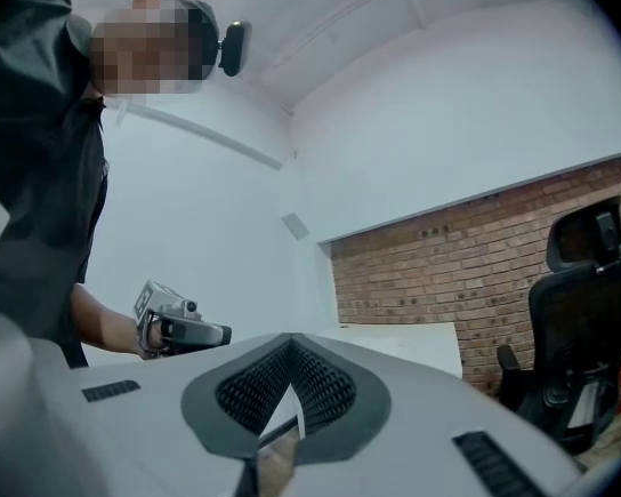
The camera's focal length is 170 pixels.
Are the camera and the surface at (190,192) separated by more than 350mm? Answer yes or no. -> yes
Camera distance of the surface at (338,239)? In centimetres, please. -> 142.4cm
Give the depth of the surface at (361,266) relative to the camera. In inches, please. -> 50.4in
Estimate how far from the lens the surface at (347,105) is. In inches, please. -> 49.9in
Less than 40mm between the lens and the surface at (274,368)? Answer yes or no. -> no
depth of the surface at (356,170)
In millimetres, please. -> 1201mm
